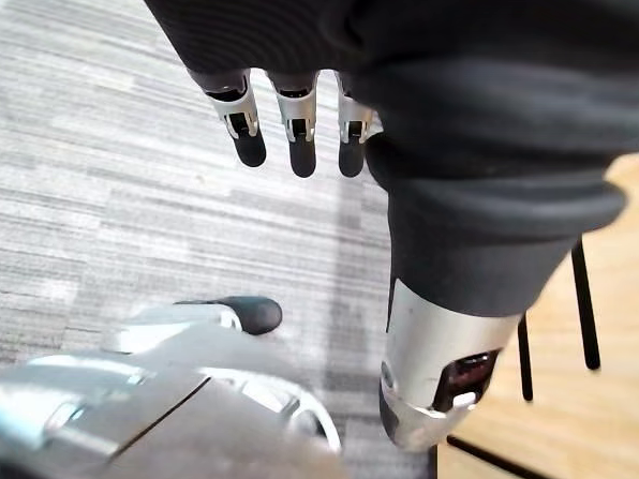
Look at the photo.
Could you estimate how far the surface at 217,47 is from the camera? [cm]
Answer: About 8.4 centimeters.
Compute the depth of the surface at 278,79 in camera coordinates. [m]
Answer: Depth: 0.116 meters.
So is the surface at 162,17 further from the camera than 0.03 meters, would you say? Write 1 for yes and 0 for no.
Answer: 1
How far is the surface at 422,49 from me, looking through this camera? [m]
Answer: 0.051 meters, roughly.
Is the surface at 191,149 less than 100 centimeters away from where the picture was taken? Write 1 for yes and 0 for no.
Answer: 1
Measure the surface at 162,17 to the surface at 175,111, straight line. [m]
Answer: The distance is about 0.644 meters.
